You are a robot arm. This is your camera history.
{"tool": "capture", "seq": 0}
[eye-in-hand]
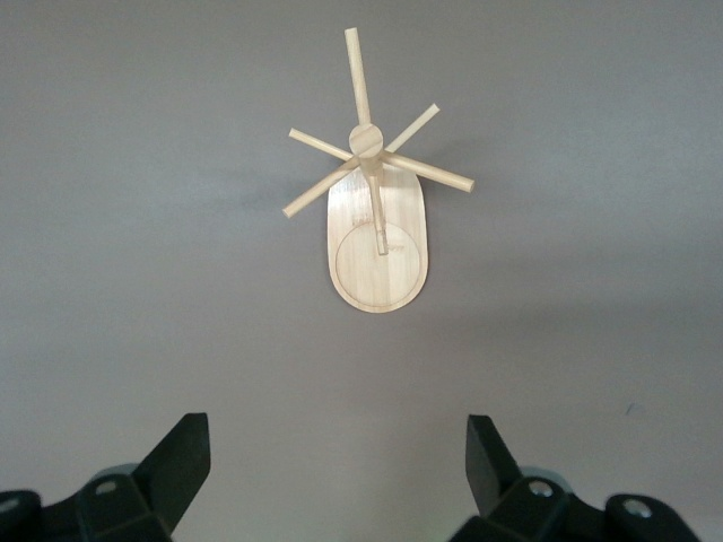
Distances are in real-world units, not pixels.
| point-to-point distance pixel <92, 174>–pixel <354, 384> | 48.4 centimeters. |
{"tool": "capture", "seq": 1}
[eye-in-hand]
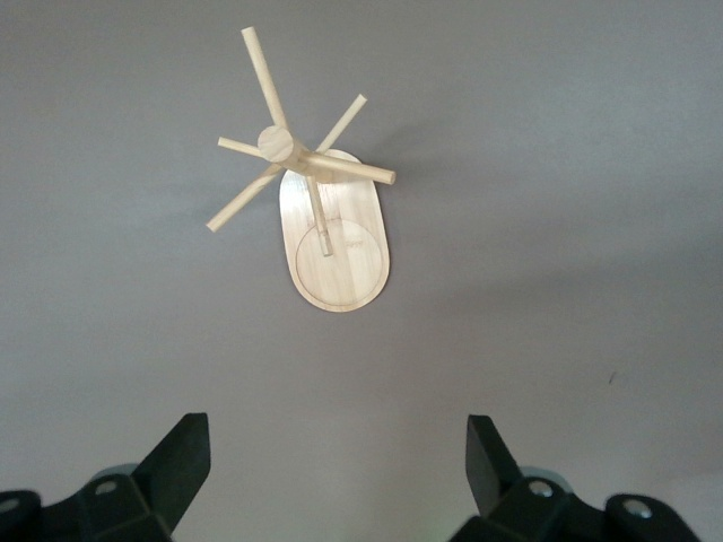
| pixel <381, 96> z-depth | 57.5 centimeters. |
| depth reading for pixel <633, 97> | 56.7 centimeters. |
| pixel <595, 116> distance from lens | 57.2 centimeters. |
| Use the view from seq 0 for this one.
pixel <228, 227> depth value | 62.5 centimeters. |
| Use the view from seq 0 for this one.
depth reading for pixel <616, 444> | 64.2 centimeters. |
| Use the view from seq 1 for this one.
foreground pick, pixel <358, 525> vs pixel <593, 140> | Pixel <593, 140>. |
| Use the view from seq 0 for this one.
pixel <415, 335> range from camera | 63.4 centimeters. |
